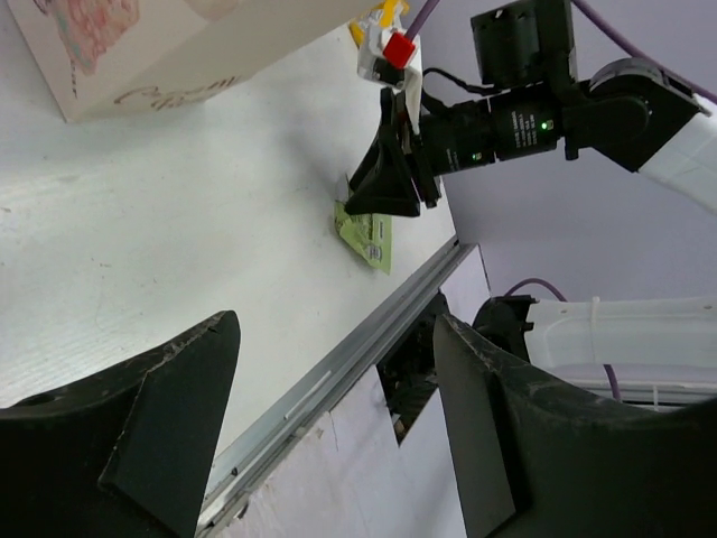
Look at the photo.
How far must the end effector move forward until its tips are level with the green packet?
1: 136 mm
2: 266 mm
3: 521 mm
2
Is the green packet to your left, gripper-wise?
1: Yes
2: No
2
